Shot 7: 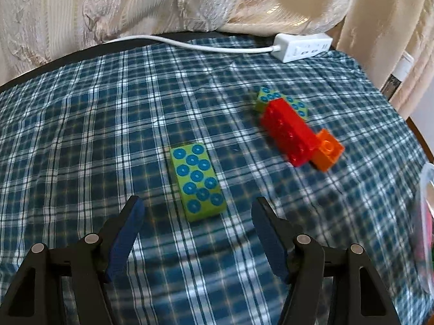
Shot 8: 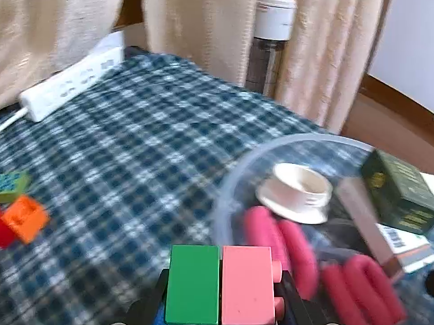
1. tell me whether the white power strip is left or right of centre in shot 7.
right
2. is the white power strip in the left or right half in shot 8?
left
